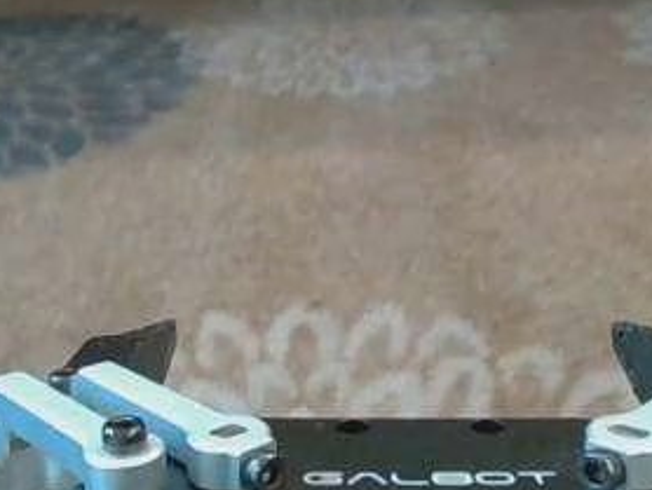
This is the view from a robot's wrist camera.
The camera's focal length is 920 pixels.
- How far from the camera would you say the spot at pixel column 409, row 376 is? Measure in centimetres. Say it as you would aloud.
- Fifty centimetres
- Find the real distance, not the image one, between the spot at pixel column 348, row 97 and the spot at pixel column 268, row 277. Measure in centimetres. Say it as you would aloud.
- Twenty-six centimetres
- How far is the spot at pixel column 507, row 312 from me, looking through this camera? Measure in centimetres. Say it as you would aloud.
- Fifty-four centimetres
